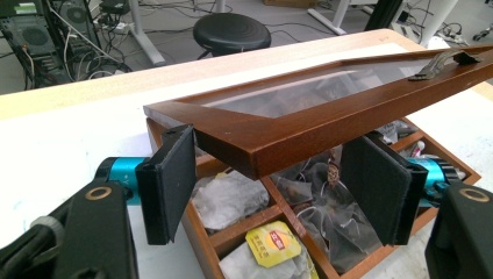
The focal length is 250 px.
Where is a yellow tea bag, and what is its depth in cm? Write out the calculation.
Pixel: (271, 240)
Edges: (265, 225), (281, 262)
Apparent size = sqrt((281 - 265)^2 + (262 - 225)^2) = 40 px
True size: about 2.6 cm
Depth = focal length * true size / apparent size = 250 * 2.6 / 40 = 16.2 cm
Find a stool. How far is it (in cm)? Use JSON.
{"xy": [230, 33], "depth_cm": 95.7}
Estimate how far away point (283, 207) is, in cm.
18.8
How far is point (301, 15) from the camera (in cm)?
229.9
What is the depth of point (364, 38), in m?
0.574
